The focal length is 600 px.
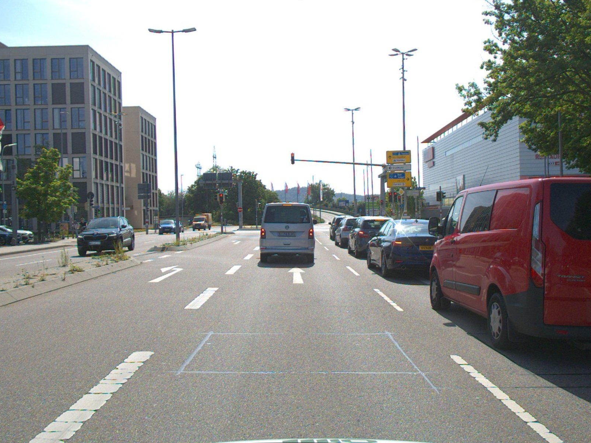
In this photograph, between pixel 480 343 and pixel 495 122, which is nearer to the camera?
pixel 480 343

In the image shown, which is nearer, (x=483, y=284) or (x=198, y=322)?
(x=483, y=284)

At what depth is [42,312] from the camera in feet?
30.6

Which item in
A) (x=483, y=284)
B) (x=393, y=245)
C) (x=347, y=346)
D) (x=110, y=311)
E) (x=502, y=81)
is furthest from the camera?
(x=502, y=81)

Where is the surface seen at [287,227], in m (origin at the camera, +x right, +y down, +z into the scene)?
(-0.26, 0.17, 19.49)

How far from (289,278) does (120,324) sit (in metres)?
6.89

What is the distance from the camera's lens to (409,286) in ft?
42.9

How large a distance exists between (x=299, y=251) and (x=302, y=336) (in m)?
11.9

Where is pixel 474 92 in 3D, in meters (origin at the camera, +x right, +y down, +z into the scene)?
(8.31, -5.72, 27.62)

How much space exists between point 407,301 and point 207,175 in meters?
65.5

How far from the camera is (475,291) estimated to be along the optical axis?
812 cm

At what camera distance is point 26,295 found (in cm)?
1080

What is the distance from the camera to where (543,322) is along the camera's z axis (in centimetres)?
647

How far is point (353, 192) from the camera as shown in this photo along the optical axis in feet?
247

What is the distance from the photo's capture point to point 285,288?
12779 millimetres

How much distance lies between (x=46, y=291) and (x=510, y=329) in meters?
8.70

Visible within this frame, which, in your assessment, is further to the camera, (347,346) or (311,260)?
(311,260)

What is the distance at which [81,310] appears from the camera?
948 centimetres

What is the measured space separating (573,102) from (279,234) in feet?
55.2

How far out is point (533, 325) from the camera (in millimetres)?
6524

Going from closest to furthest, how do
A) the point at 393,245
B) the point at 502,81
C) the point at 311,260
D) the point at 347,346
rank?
the point at 347,346 < the point at 393,245 < the point at 311,260 < the point at 502,81

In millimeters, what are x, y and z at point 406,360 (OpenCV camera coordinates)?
(1200, 1436, 6474)

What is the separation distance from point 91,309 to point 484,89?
21.8 metres
